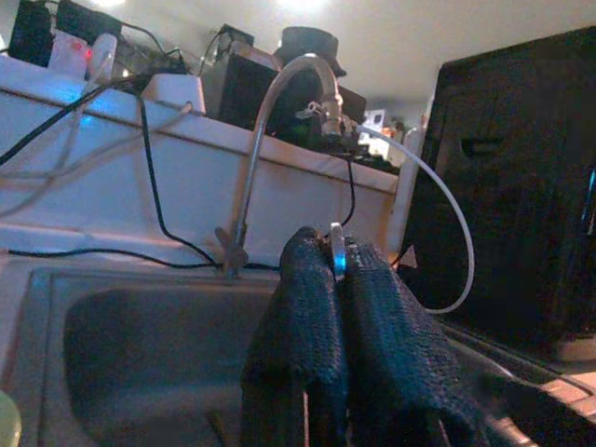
What's the range from the camera to the spot at x=326, y=190? Use a full sentence. -> The spot at x=326, y=190 appears at a camera distance of 71.6 centimetres.
How far back is the spot at x=239, y=185 relative to the spot at x=191, y=291, as seen by the camera? Use a full sentence. -> Behind the spot at x=191, y=291, at a greater camera distance, sits the spot at x=239, y=185, by 11.1 centimetres.
Relative to the camera, is the spot at x=229, y=180 farther off than the spot at x=360, y=273? -> yes
Work out how far the curved faucet near x=271, y=96 is from the camera's viewpoint. Use a full sentence. -> The range from the camera to the curved faucet near x=271, y=96 is 55.7 centimetres.
The spot at x=87, y=242 — depth? Use a full sentence. -> The z-distance from the camera to the spot at x=87, y=242 is 51.2 centimetres.
Find out if the spot at x=190, y=96 is farther than 100 centimetres from the camera -> no
I'd like to know the distance between the spot at x=239, y=185 and the curved faucet near x=271, y=96. Use a full sentence. -> The actual distance between the spot at x=239, y=185 and the curved faucet near x=271, y=96 is close to 14.9 centimetres.
Tell me the distance between the spot at x=190, y=96 and the spot at x=360, y=273. Use a full sentence. -> The estimated distance from the spot at x=360, y=273 to the spot at x=190, y=96 is 51.8 centimetres.
